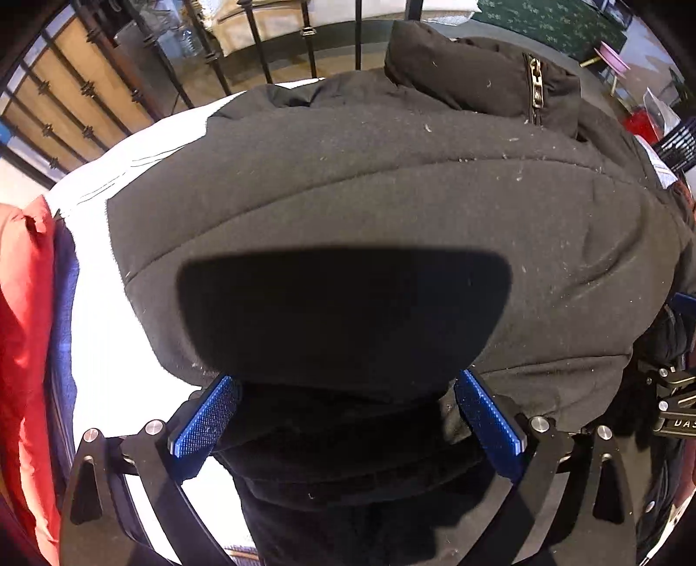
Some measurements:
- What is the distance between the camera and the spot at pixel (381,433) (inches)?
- Close to 4.1 in.
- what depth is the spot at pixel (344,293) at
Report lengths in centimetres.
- The spot at pixel (344,293) sits about 9.2 cm away.
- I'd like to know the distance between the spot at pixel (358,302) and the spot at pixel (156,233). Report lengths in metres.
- 0.097 m or so.
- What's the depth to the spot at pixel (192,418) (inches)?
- About 2.7 in.
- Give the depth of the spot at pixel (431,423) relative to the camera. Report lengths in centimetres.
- That's 10.4 cm.
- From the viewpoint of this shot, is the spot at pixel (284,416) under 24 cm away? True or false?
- true
